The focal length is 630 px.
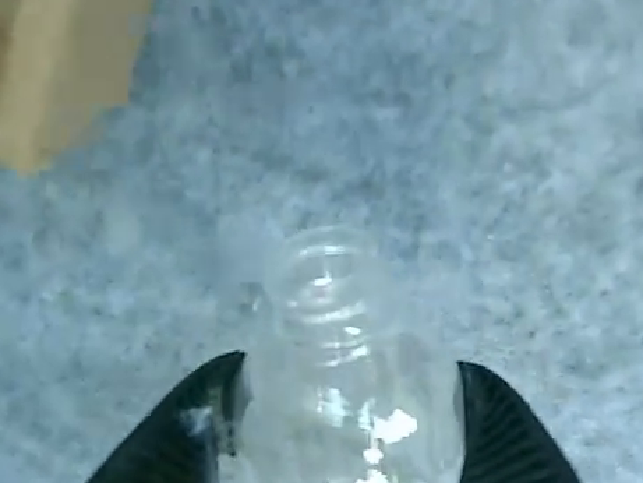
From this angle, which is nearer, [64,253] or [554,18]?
[554,18]

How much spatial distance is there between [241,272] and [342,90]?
47 mm

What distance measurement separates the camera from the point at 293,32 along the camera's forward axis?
11.9 cm

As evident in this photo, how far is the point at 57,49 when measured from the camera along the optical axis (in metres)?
0.085

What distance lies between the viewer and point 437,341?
0.477ft

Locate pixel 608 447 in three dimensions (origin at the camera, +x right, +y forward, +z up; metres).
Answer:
(0.073, 0.154, -0.052)

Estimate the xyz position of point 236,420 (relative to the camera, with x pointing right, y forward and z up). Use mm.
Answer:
(-14, 107, -30)

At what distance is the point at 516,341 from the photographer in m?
0.143

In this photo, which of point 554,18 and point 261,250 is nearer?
point 554,18

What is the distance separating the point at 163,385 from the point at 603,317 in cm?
10.8

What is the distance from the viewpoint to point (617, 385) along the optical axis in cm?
14.5

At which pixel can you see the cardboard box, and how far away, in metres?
(31,36), 0.083 metres

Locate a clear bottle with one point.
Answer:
(339, 398)

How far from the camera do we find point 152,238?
14.2cm

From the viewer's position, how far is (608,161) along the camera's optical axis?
12.2cm

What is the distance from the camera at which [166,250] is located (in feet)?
0.471

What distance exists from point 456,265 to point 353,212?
0.026 m

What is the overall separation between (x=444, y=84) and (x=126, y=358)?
100 millimetres
